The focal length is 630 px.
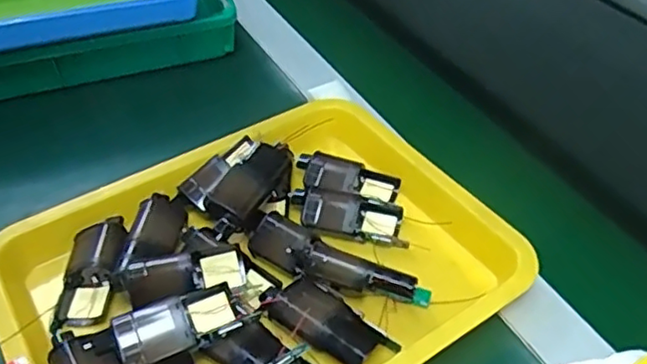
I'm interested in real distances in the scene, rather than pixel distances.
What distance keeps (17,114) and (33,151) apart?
53mm

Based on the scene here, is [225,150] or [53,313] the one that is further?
[225,150]

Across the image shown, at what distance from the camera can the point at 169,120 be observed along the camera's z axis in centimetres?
72.7

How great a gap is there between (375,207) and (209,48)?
29.7cm

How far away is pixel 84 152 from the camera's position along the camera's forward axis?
2.383ft

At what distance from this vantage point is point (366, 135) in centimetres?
59.3

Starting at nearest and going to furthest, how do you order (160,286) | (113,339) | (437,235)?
(113,339) < (160,286) < (437,235)

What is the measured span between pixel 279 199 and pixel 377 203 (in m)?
0.083

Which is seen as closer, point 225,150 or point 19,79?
point 225,150

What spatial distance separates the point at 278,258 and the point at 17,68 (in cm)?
35.6

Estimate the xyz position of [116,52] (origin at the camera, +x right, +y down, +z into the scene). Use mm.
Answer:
(-212, -133, 648)

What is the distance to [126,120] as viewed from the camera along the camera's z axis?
715 mm

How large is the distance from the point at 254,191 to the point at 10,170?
0.359 m

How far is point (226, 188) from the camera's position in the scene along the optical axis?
1.620ft

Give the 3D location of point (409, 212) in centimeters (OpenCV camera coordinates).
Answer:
(6.9, 2.4, 50.3)

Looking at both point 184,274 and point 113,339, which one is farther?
point 184,274

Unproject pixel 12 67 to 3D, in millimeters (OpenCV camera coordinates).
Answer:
(-304, -112, 619)

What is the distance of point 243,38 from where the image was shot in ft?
2.273

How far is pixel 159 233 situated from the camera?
494 mm

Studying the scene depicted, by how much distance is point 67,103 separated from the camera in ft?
2.232

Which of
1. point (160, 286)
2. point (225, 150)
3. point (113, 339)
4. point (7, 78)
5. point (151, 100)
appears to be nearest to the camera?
point (113, 339)

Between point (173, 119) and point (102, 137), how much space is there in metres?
0.082

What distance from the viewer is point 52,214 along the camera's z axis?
49.0 cm
